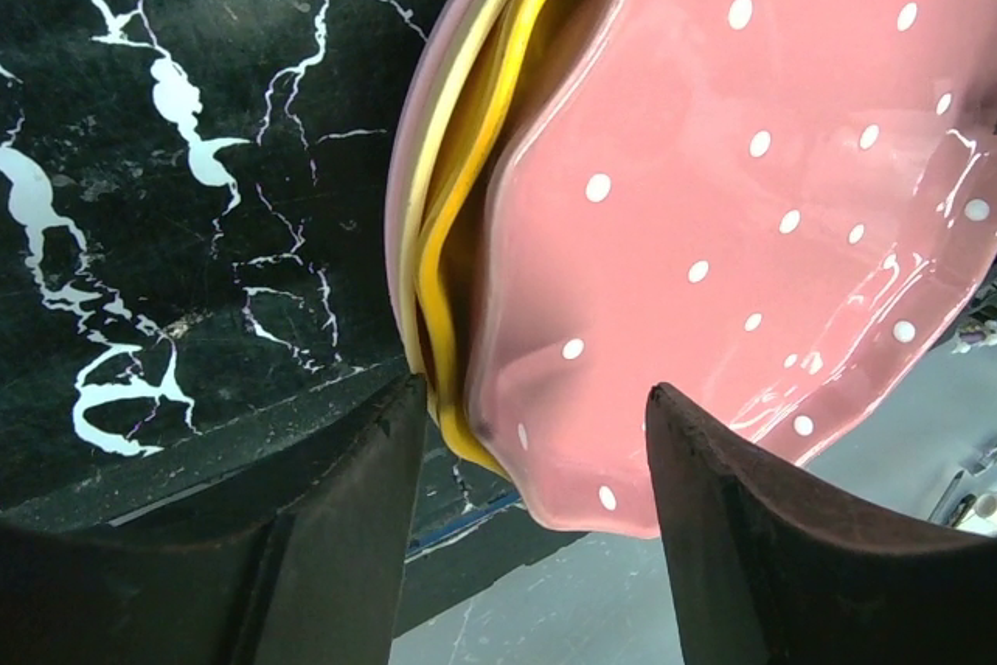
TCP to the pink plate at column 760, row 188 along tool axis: 51 millimetres
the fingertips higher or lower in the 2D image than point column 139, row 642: higher
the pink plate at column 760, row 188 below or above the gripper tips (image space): above
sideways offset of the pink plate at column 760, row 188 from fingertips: 57 millimetres right
